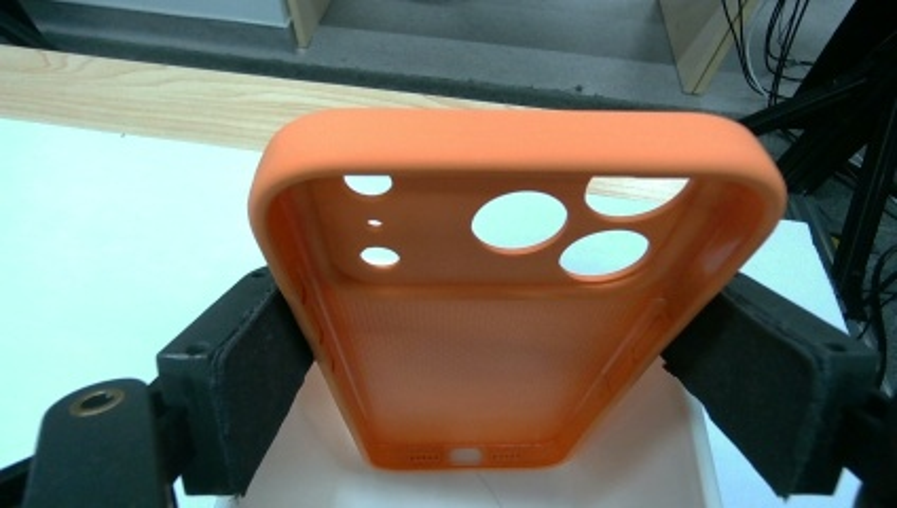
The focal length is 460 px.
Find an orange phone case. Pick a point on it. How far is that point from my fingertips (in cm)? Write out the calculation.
Where the fingertips would meet: at (483, 280), depth ≈ 11.2 cm
Orange phone case: at (483, 348), depth ≈ 9.9 cm
Forward = object depth - fingertip depth = 9.9 - 11.2 = -1.3 cm
Right of the fingertips ≈ -0.1 cm
Down from the fingertips ≈ 1.4 cm
Straight-line distance = sqrt(forward^2 + right^2 + down^2) = sqrt((-1.3)^2 + (-0.1)^2 + 1.4^2) = 1.9 cm
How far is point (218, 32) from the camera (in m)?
1.376
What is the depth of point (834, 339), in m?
0.065
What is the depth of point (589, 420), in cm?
13.3
